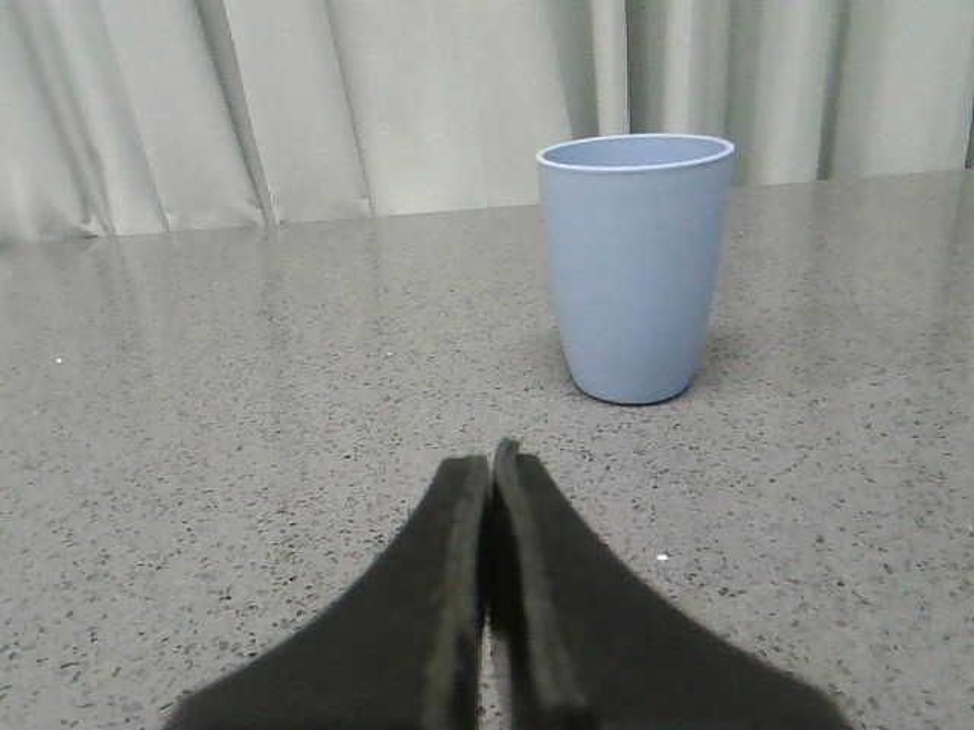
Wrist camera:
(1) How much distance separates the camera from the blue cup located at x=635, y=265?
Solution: 28.7 centimetres or so.
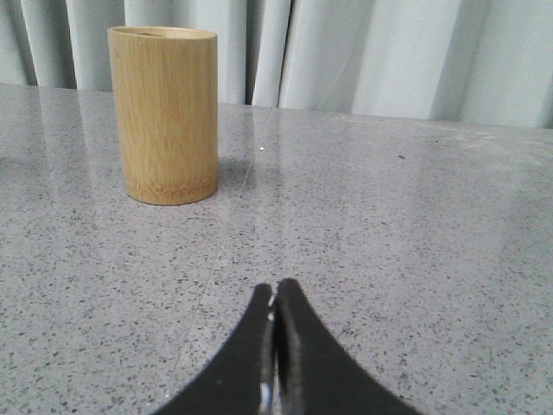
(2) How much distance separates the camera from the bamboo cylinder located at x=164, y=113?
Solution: 30.9 centimetres or so.
